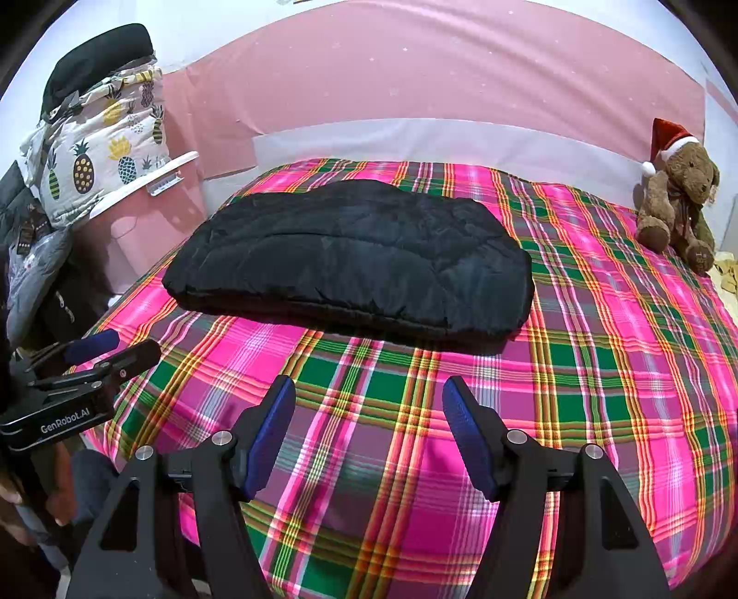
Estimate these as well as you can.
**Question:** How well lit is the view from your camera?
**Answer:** Brightly and fairly evenly lit.

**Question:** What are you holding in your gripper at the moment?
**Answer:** Nothing, the jaws are open.

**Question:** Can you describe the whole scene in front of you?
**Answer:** A dark, puffy quilted item lies on a surface covered with bright pink, green and yellow plaid fabric. A brown teddy bear in a red and white hat sits at the right, and a pink bin with a pineapple-print item on top stands at the left. Black gripper fingers with blue pads reach in from the bottom, and the wall behind is pink and white.

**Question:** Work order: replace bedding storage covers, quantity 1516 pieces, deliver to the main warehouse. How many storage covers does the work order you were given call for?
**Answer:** The work order calls for 1516 pieces.

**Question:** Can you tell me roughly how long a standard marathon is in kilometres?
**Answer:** A standard marathon is about 42.2 kilometres long.

**Question:** What distance is the pink sheet at (438, 70) from the camera at, in m? Format: JSON
**Answer:** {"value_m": 0.577}

